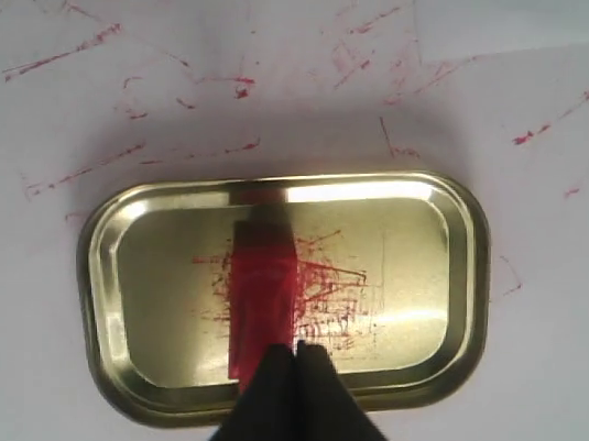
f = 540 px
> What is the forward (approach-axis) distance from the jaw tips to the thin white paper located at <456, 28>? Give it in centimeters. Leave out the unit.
8.6
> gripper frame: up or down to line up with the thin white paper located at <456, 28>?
up
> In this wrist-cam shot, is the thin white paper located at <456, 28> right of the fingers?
Yes
